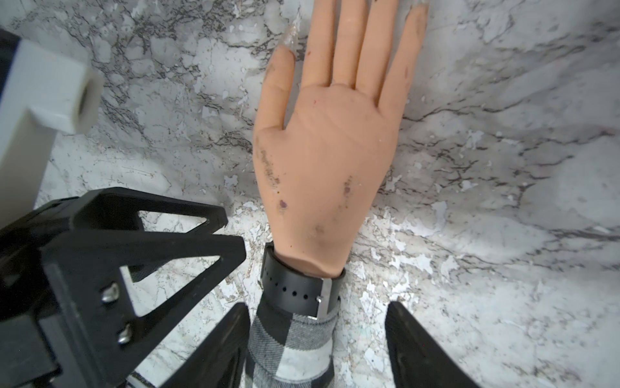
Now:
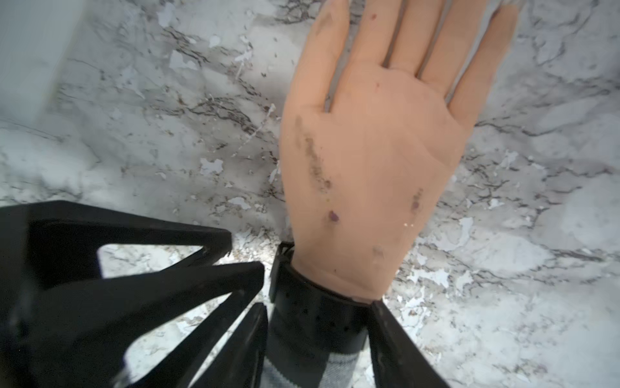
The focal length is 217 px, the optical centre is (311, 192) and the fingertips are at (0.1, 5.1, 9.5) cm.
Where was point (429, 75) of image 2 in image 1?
[358, 83]
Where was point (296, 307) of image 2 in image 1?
[272, 281]
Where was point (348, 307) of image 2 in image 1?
[304, 278]
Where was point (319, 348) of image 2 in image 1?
[285, 309]
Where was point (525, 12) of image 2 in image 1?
[460, 1]
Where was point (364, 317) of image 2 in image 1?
[318, 286]
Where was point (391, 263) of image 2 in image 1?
[334, 240]
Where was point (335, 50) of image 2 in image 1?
[281, 85]
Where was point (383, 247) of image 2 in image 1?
[324, 226]
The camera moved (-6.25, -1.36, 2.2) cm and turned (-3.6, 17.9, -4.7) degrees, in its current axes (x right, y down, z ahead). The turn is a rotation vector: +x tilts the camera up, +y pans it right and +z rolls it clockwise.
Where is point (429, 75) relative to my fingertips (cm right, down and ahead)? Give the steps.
Same point in image 1: (358, 83)
Lens distortion: small
Corrected for the turn = (358, 83) rotated by (3.6, -17.9, 4.7) degrees = (299, 70)
Parallax in x = 299 - 429 = -130 px
Pixels from centre = 299 - 311 = -12 px
Depth = (focal length × move right - pixels from centre × move ahead) / parallax = (217 × (-6.25) - (-12) × 2.2) / (-130) = (-1356.25 - (-26.4)) / (-130) = -1329.85 / (-130) = 10.2 cm
Right of the camera ≈ 5.6 cm
Down from the camera ≈ -5.2 cm
Offset = (right, down, depth) - fingertips = (5.6, -5.2, 10.2) - (0.1, 5.1, 9.5) = (5.5, -10.3, 0.7) cm
Is that point where the fingertips would close? no
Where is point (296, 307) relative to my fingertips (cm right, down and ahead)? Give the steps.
Same point in image 1: (272, 281)
Lens distortion: small
Corrected for the turn = (272, 281) rotated by (3.6, -17.9, 4.7) degrees = (190, 268)
Parallax in x = 190 - 296 = -106 px
Pixels from centre = 190 - 311 = -121 px
Depth = (focal length × move right - pixels from centre × move ahead) / parallax = (217 × (-6.25) - (-121) × 2.2) / (-106) = (-1356.25 - (-266.2)) / (-106) = -1090.05 / (-106) = 10.3 cm
Right of the camera ≈ -0.7 cm
Down from the camera ≈ 5.1 cm
Offset = (right, down, depth) - fingertips = (-0.7, 5.1, 10.3) - (0.1, 5.1, 9.5) = (-0.8, 0.0, 0.8) cm
Is that point where the fingertips would close? maybe
